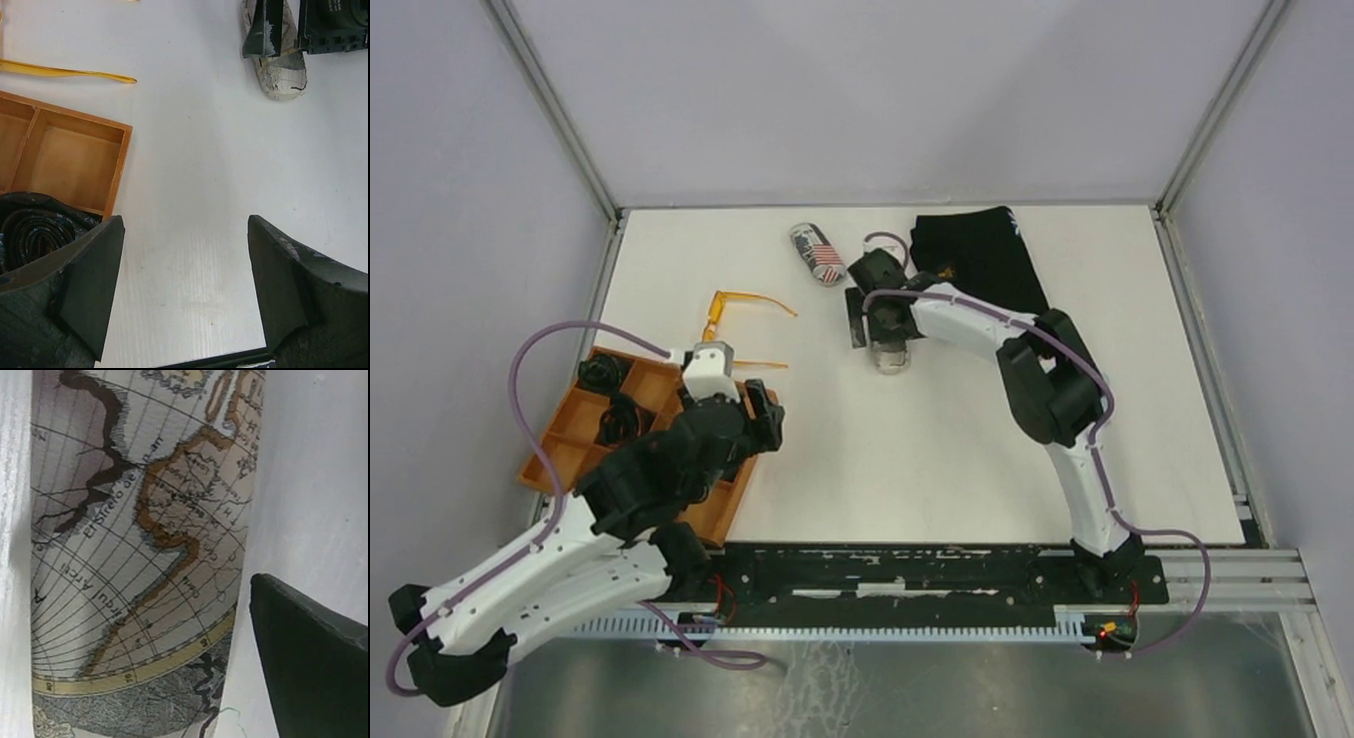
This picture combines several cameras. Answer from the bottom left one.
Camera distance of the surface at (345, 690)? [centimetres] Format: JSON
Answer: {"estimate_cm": 9.2}
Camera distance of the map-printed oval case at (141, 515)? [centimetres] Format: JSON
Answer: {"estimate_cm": 12.3}
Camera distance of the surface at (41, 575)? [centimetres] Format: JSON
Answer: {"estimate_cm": 13.1}
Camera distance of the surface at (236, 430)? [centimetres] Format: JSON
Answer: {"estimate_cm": 12.3}
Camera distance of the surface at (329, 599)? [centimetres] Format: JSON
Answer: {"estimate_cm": 17.8}
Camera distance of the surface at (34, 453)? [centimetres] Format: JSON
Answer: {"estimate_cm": 12.2}
